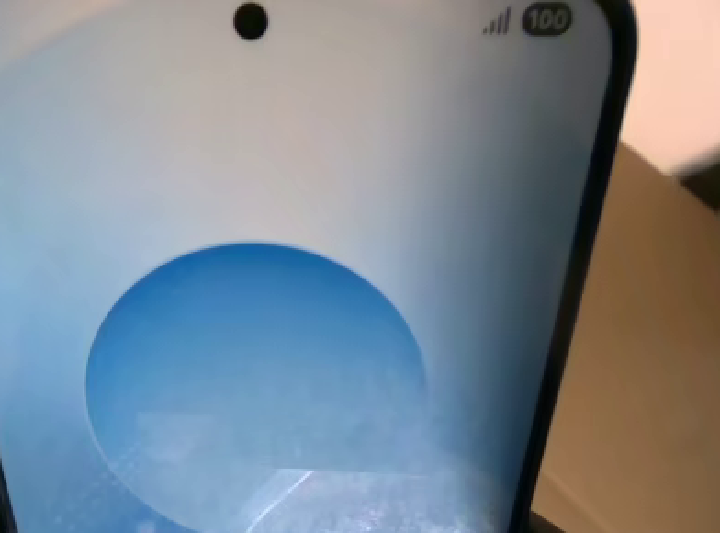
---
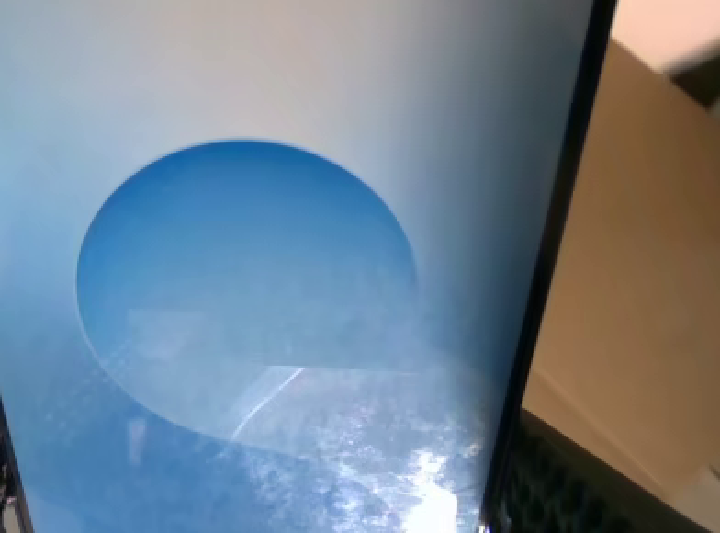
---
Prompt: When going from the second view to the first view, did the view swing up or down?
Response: Up.

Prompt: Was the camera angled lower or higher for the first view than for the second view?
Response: Higher.

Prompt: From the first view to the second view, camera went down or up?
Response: Down.

